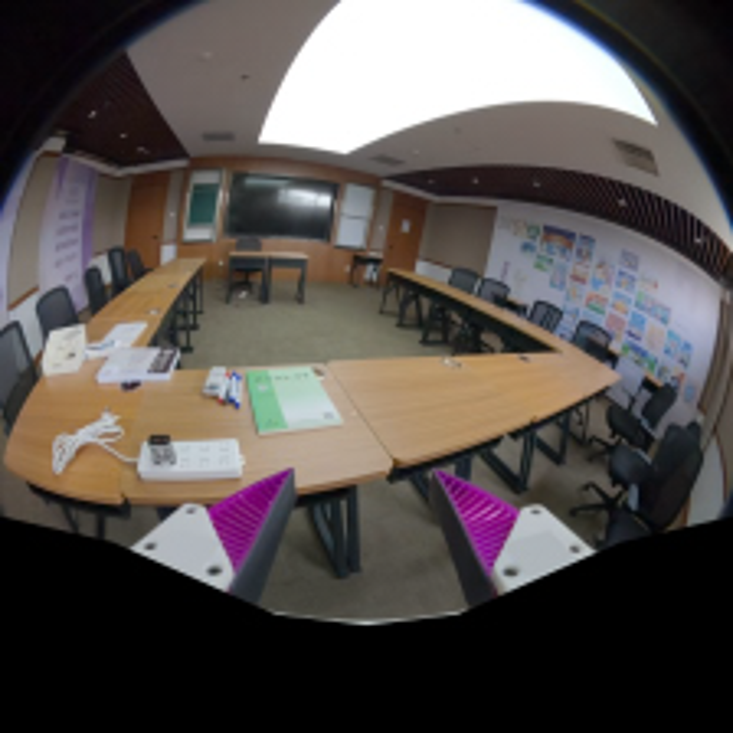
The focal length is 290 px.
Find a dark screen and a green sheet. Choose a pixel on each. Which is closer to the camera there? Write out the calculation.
Dark screen: at (279, 204), depth ≈ 500.1 cm
Green sheet: at (292, 400), depth ≈ 73.1 cm
Comparison: 73.1 < 500.1
Closer to the camera: green sheet
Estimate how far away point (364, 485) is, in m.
1.447
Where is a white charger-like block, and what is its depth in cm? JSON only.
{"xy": [191, 459], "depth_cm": 44.7}
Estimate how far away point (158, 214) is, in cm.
391.0
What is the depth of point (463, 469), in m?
1.185
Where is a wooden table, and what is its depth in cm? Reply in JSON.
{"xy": [394, 394], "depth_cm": 87.1}
